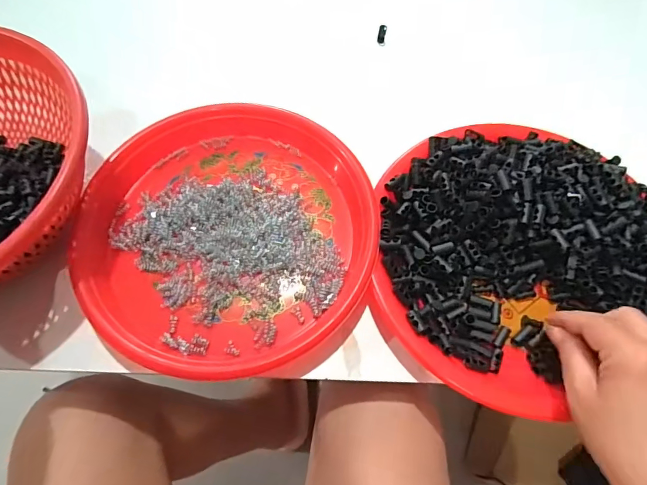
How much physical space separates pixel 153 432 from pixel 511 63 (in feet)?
2.128

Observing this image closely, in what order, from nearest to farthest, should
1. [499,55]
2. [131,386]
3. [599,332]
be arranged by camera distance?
[599,332]
[131,386]
[499,55]

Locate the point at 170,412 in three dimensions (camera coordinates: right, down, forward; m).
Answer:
(-0.178, 0.197, 0.476)

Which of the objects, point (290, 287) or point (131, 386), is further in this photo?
point (131, 386)

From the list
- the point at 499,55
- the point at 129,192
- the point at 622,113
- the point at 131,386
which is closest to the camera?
the point at 129,192

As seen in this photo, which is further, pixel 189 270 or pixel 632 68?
pixel 632 68

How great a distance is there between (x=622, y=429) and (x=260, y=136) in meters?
0.367

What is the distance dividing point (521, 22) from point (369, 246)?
43.2 centimetres

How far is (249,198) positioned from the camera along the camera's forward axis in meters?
0.384

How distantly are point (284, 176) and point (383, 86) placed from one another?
283mm

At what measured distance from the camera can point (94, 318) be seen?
315 mm

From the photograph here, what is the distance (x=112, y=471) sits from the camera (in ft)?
1.166

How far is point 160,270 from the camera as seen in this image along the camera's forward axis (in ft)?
1.164

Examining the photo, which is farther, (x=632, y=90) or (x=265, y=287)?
(x=632, y=90)

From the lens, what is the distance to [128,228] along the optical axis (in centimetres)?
37.0

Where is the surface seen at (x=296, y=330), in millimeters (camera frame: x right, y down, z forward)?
(-23, 72, 339)

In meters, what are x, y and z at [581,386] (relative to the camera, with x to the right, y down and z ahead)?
(0.163, 0.092, 0.270)

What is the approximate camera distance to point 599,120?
517 mm

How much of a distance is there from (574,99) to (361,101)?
0.885 ft

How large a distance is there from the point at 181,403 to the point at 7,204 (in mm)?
291

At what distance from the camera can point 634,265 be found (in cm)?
33.1

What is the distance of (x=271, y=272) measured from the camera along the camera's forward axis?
1.168 ft

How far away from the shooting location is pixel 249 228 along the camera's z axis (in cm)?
36.7
